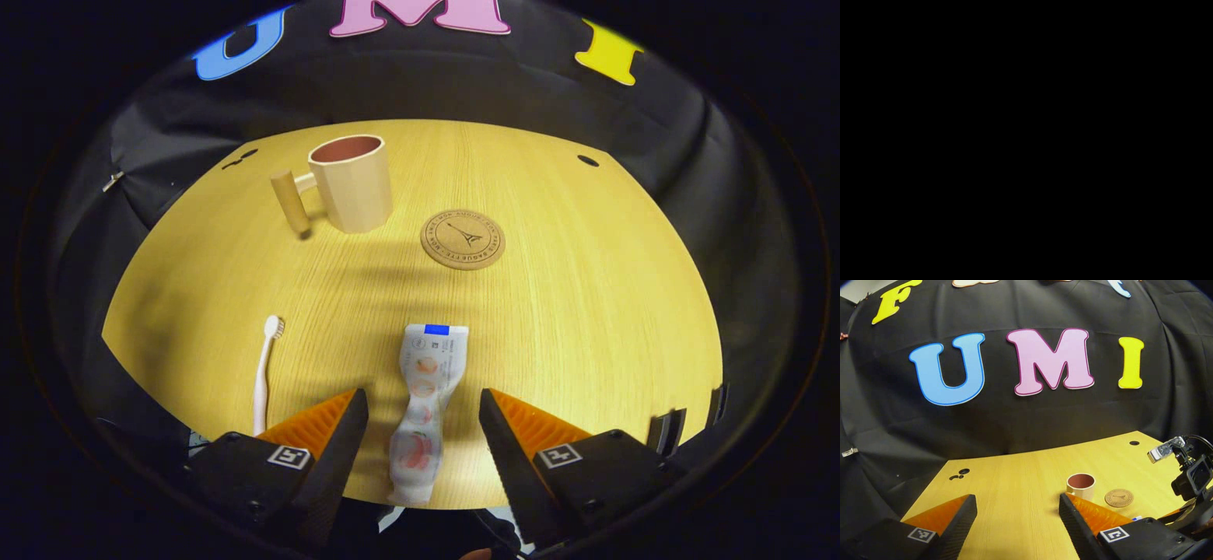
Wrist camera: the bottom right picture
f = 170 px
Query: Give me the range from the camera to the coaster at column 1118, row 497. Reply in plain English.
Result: The distance from the camera to the coaster at column 1118, row 497 is 38 centimeters.
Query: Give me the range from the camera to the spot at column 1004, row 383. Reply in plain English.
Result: The distance from the camera to the spot at column 1004, row 383 is 64 centimeters.
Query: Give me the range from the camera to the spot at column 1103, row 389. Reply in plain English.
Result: The distance from the camera to the spot at column 1103, row 389 is 70 centimeters.
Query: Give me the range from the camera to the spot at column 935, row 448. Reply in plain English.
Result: The distance from the camera to the spot at column 935, row 448 is 69 centimeters.
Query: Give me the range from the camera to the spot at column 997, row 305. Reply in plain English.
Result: The distance from the camera to the spot at column 997, row 305 is 52 centimeters.
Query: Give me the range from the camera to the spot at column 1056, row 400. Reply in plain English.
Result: The distance from the camera to the spot at column 1056, row 400 is 69 centimeters.
